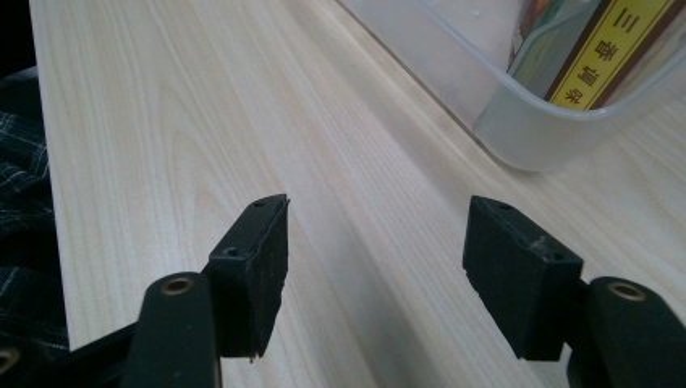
Find the real distance, not the image one, between the point at <135, 107> and the pouch located at <623, 49>. Roughly is fine. 23 cm
The point at <366, 178> is it farther from camera than the pouch located at <623, 49>? Write 1 for yes and 0 for no. 1
Compute the depth of the point at <71, 332> in camera coordinates. Roughly is fine. 14 cm
How far do you reckon the point at <60, 324> is from the point at <212, 57>? Roughly is fine. 18 cm
Give me the range from the camera to the point at <135, 107>. Roughly is fine. 20 cm
From the camera's viewpoint, is the point at <60, 324> closer in than the point at <400, 18>? Write 1 for yes and 0 for no. 0
Any idea how far the point at <71, 332> is from the point at <366, 178>? Roughly is fine. 14 cm
Is the gap between the camera and the point at <212, 57> smaller than 32 cm? Write 1 for yes and 0 for no. 1
